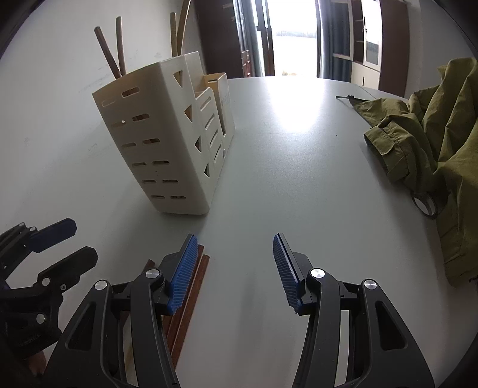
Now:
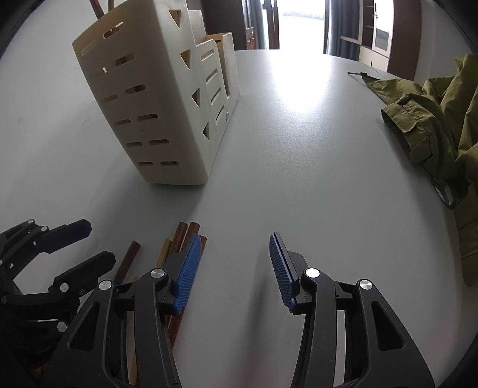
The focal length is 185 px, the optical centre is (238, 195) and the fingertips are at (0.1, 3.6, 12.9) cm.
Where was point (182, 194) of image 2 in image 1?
[188, 221]
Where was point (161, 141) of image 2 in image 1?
[171, 181]
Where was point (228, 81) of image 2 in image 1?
[223, 121]
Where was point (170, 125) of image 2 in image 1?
[178, 169]
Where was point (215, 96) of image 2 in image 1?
[213, 138]
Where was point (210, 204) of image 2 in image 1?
[212, 229]
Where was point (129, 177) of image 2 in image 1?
[141, 206]
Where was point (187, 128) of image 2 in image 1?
[192, 171]
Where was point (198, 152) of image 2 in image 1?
[201, 189]
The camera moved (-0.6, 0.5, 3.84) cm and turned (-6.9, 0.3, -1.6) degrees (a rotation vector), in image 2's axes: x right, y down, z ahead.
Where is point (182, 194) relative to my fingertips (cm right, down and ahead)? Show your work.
Match in image 1: (188, 221)
Lens distortion: small
Corrected for the turn = (188, 221) rotated by (6.9, -0.3, 1.6) degrees = (187, 197)
Shift in x = 187 - 182 = 5 px, too small to triangulate
Estimated depth ≈ 16.9 cm
Right of the camera ≈ -5.3 cm
Down from the camera ≈ -0.1 cm
Offset = (right, down, depth) - fingertips = (-5.3, -0.1, 16.9) - (0.1, 3.6, 12.9) = (-5.4, -3.7, 4.0) cm
Between the fingers? no
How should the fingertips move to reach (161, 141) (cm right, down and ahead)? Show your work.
Match in image 1: (171, 181)
Lens distortion: too large to triangulate
Estimated depth ≈ 12.9 cm
Right of the camera ≈ -6.0 cm
Down from the camera ≈ -4.2 cm
Offset = (right, down, depth) - fingertips = (-6.0, -4.2, 12.9) - (0.1, 3.6, 12.9) = (-6.1, -7.8, 0.0) cm
Between the fingers? no
